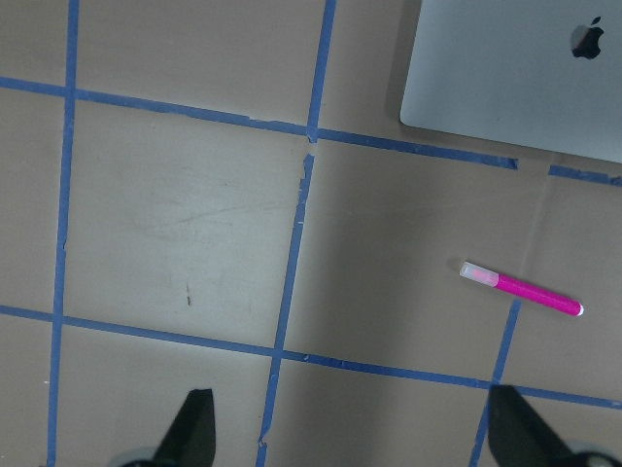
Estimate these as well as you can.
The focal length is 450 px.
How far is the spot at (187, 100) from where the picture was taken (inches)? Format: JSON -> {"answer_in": 17.3}
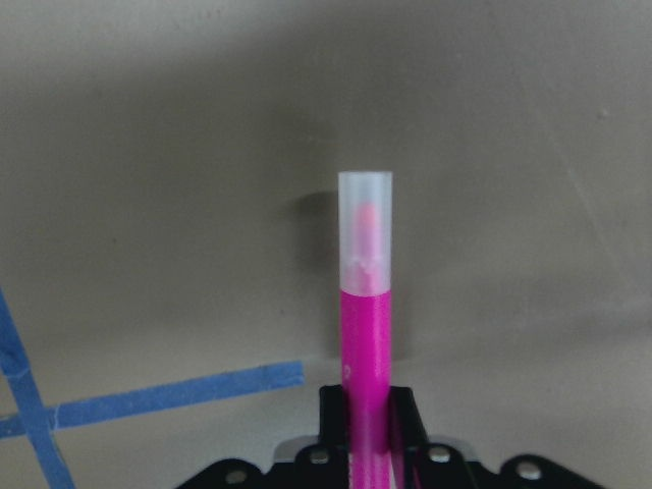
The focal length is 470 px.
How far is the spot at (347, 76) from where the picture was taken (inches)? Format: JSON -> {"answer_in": 5.9}
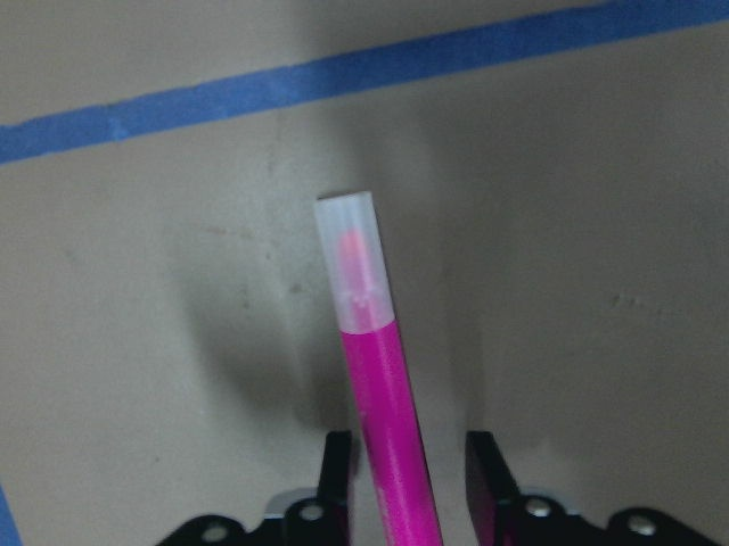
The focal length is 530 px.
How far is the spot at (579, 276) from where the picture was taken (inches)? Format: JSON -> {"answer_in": 5.8}
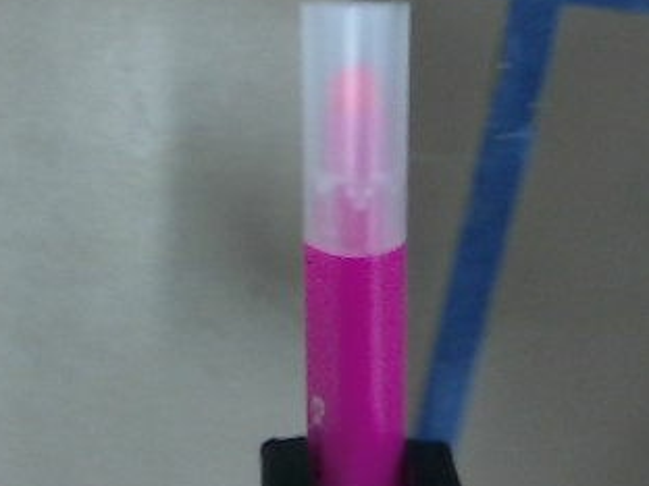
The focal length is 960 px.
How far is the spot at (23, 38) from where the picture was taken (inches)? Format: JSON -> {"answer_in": 7.6}
